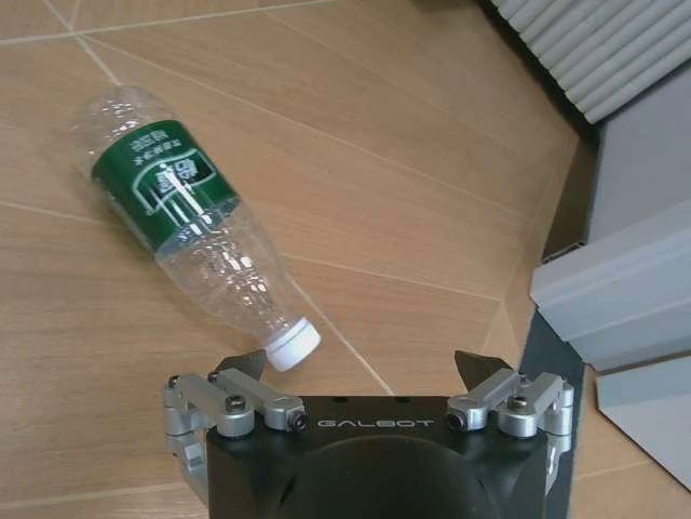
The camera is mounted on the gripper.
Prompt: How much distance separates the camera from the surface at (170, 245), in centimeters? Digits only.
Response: 21.3

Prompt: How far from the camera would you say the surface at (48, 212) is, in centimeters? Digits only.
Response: 23.1

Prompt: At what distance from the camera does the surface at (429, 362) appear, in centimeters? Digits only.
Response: 35.7

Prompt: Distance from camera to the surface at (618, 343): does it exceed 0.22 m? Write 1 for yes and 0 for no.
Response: 1

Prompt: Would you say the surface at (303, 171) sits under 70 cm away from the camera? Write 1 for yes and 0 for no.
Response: 1

